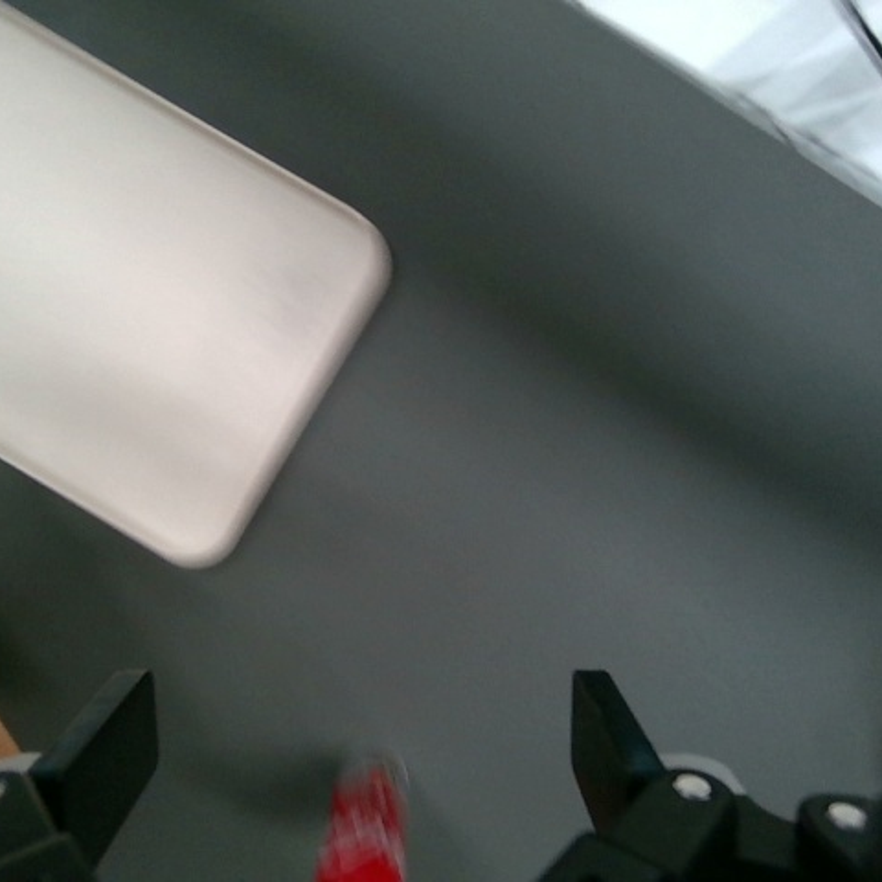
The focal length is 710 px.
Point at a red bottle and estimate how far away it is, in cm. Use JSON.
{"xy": [366, 829], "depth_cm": 41.8}
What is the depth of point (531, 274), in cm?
48.3
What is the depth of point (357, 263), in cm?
48.6
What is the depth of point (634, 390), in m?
0.485
